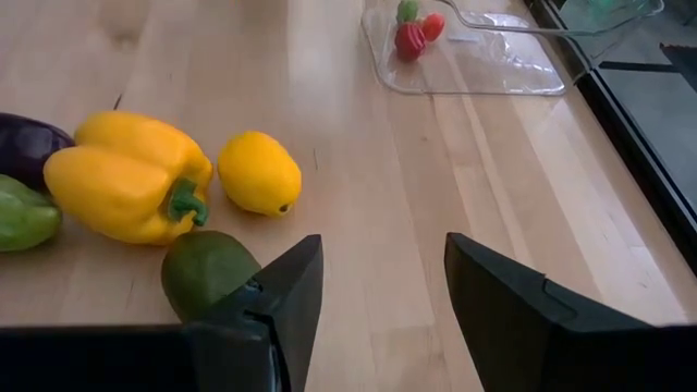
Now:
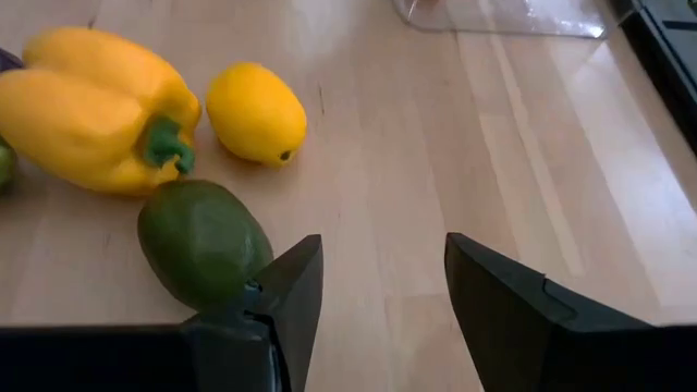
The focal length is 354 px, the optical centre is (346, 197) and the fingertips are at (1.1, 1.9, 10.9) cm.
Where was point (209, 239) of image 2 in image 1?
[221, 281]
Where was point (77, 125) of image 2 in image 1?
[117, 191]
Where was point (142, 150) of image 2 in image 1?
[166, 208]
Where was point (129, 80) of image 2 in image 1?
[157, 152]
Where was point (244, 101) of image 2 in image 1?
[249, 164]
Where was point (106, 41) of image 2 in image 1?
[139, 122]
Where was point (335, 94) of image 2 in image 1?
[327, 153]
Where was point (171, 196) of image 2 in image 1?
[190, 245]
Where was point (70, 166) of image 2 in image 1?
[106, 222]
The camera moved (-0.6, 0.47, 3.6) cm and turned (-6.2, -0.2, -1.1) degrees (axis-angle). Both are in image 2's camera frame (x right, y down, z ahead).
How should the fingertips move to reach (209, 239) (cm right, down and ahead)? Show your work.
Match in image 1: (221, 281)
Lens distortion: small
Corrected for the turn = (221, 281) rotated by (6.2, 0.2, 1.1) degrees = (224, 239)
Disparity in x = 224 - 209 = 15 px
Pixels from centre = 224 - 346 = -122 px
Depth = (focal length * move right - pixels from centre * move ahead) / disparity = (354 * (-0.6) - (-122) * 3.6) / 15 = (-212.4 - (-439.2)) / 15 = 226.8 / 15 = 15.1 cm
Right of the camera = (x - centre x) * depth / focal length = (209 - 346) * 15.1 / 354 = -5.8 cm
Down from the camera = (y - centre y) * depth / focal length = (239 - 197) * 15.1 / 354 = 1.8 cm
From the fingertips = (right, down, depth) - fingertips = (-5.8, 1.8, 15.1) - (1.1, 1.9, 10.9) = (-6.9, -0.1, 4.2) cm
Would closing now pinch that exact spot? no
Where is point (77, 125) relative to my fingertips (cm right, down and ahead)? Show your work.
Match in image 1: (117, 191)
Lens distortion: small
Corrected for the turn = (117, 191) rotated by (6.2, 0.2, 1.1) degrees = (117, 148)
Disparity in x = 117 - 77 = 40 px
Pixels from centre = 117 - 346 = -229 px
Depth = (focal length * move right - pixels from centre * move ahead) / disparity = (354 * (-0.6) - (-229) * 3.6) / 40 = (-212.4 - (-824.4)) / 40 = 612 / 40 = 15.3 cm
Right of the camera = (x - centre x) * depth / focal length = (77 - 346) * 15.3 / 354 = -11.6 cm
Down from the camera = (y - centre y) * depth / focal length = (125 - 197) * 15.3 / 354 = -3.1 cm
From the fingertips = (right, down, depth) - fingertips = (-11.6, -3.1, 15.3) - (1.1, 1.9, 10.9) = (-12.7, -5.0, 4.4) cm
Would closing now pinch that exact spot? no
